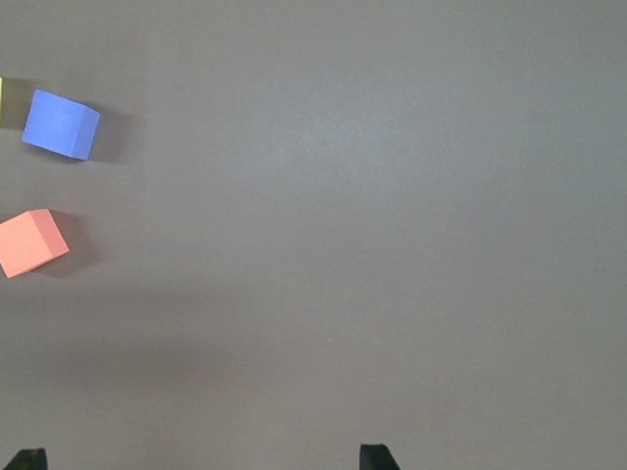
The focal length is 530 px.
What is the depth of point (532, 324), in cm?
67.4
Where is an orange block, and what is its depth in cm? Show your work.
Location: (25, 241)
Endpoints: (14, 217), (38, 265)
Size in the image = sqrt((38 - 14)^2 + (265 - 217)^2) = 54 px
True size: about 6.0 cm
Distance = focal length * true size / size in the image = 530 * 6.0 / 54 = 58.9 cm
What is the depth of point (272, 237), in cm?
66.5
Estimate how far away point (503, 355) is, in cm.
68.0
